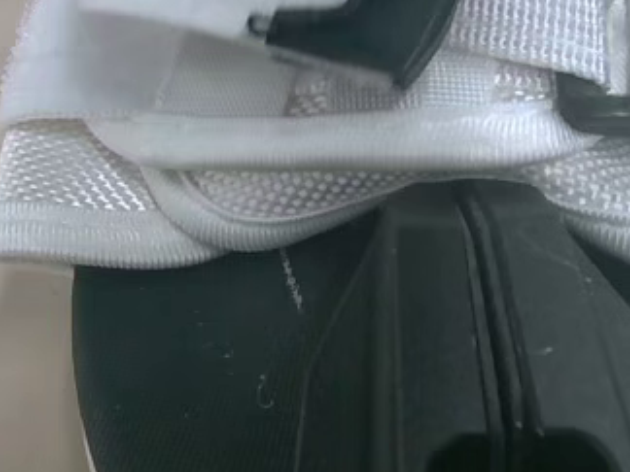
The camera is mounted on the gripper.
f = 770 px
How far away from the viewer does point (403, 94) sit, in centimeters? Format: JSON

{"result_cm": 8.7}

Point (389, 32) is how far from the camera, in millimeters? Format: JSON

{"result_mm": 83}

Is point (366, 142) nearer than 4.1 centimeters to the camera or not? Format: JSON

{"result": false}

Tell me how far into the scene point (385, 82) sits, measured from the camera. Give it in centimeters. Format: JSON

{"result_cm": 8.5}

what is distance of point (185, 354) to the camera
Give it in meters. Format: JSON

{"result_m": 0.100}

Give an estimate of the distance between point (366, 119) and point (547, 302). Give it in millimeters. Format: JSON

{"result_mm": 34}

